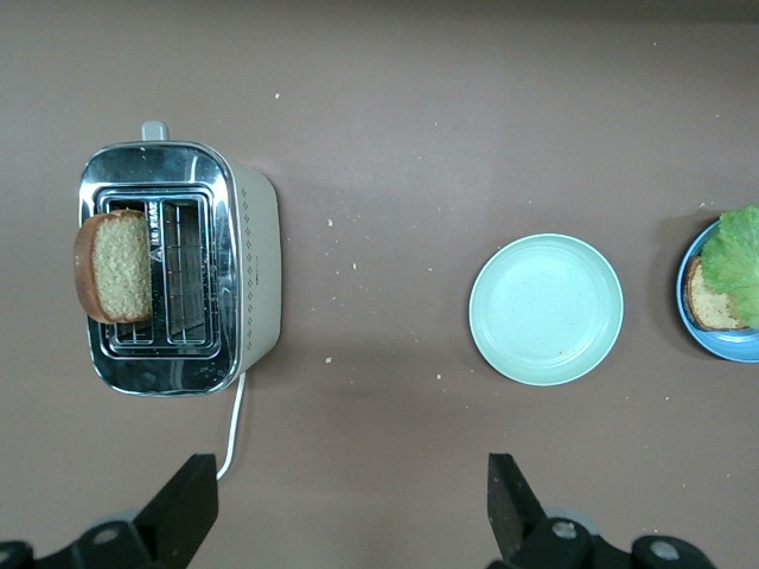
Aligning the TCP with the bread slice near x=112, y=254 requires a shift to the left.
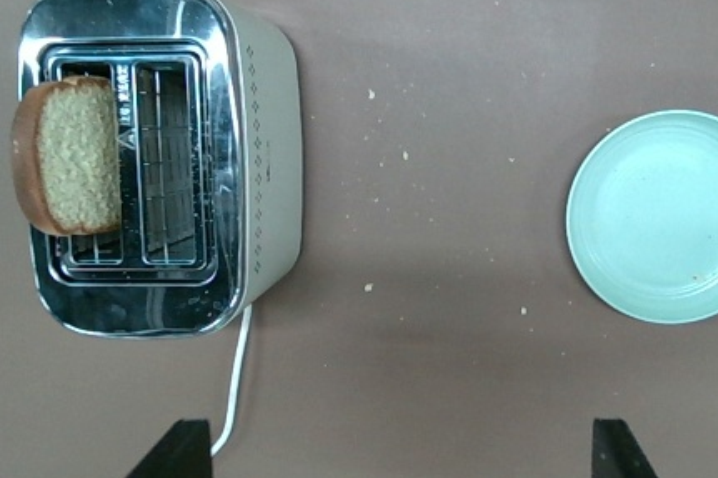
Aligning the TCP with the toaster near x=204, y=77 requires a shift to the left.
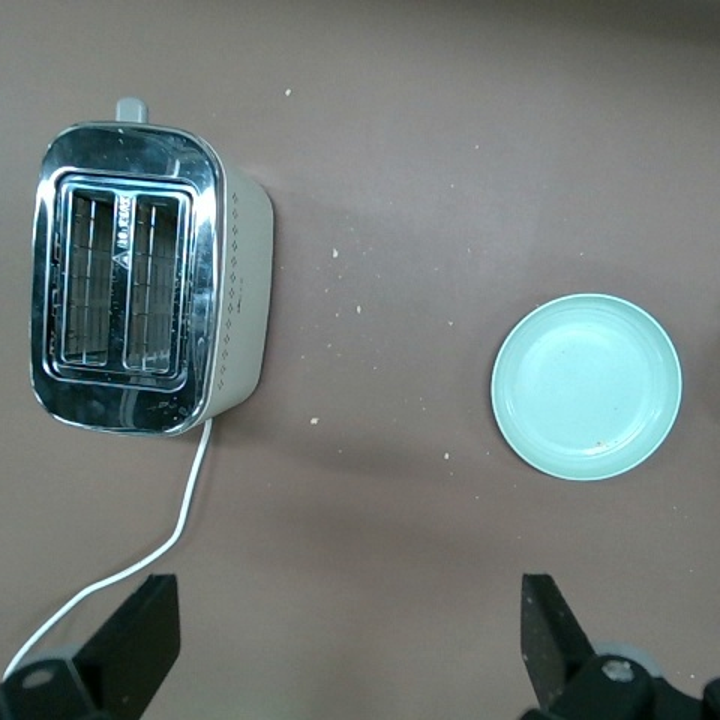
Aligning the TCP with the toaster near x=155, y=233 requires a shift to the left.
